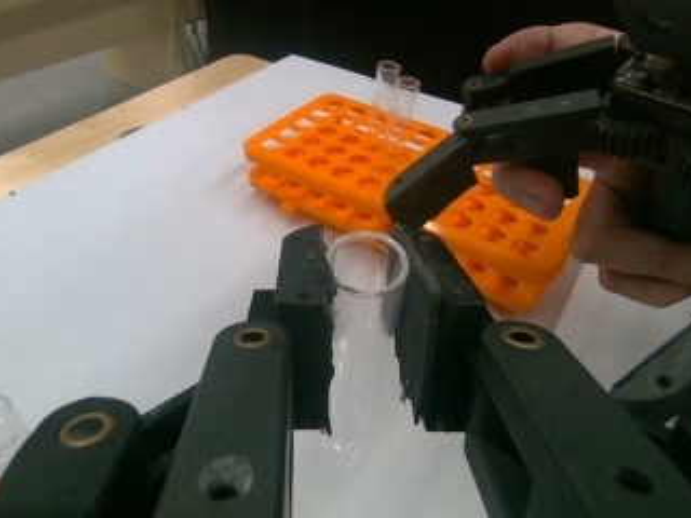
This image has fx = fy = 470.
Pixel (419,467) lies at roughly 24.1 cm from the camera.
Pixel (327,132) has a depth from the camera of 39.3 cm.
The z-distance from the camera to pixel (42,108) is 180.3 cm.
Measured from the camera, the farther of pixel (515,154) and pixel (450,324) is pixel (515,154).
